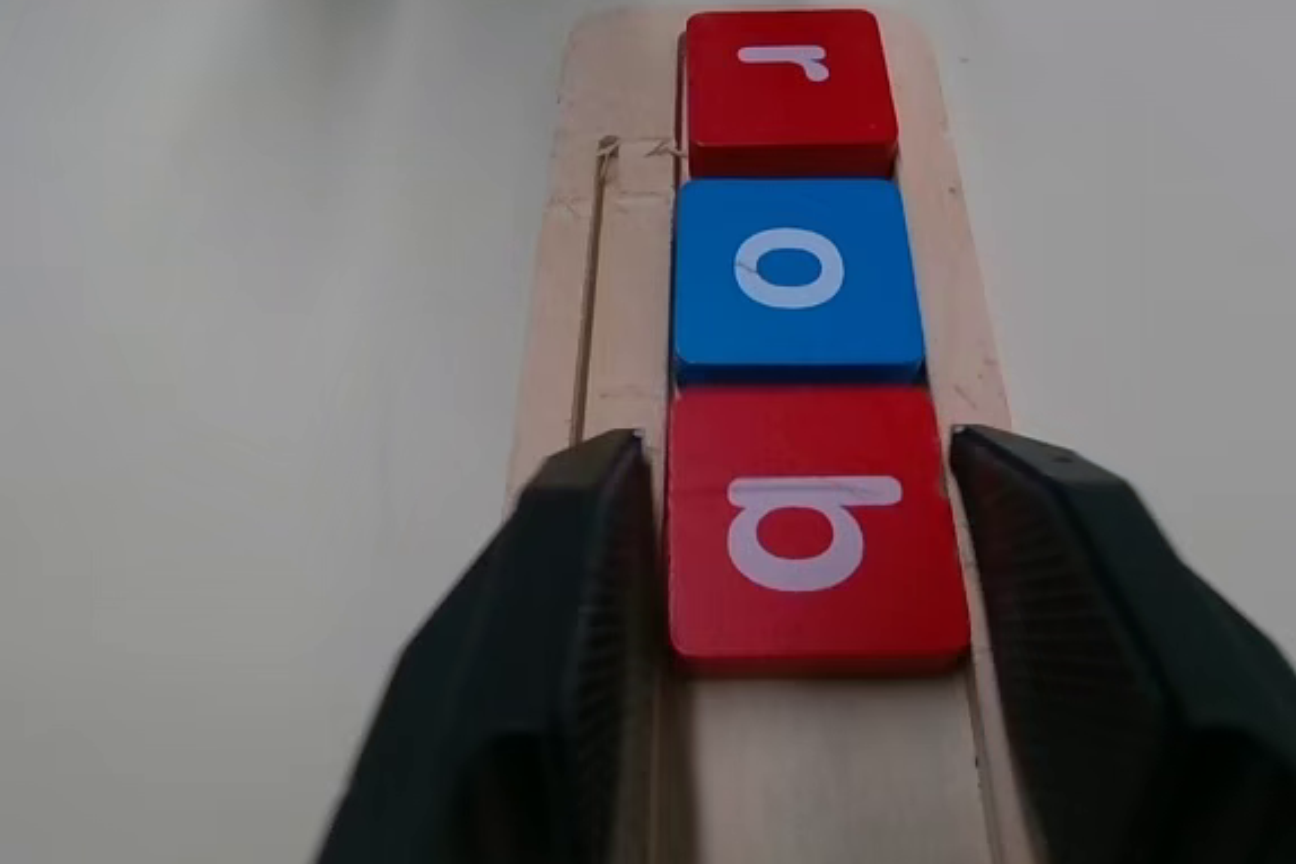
Not the length, the width: how wide is the blue block at pixel (795, 289), in inches? Leave out the unit.
1.2
Depth estimate for the blue block at pixel (795, 289), please. (Unit: inches) Leave out the unit.
4.6
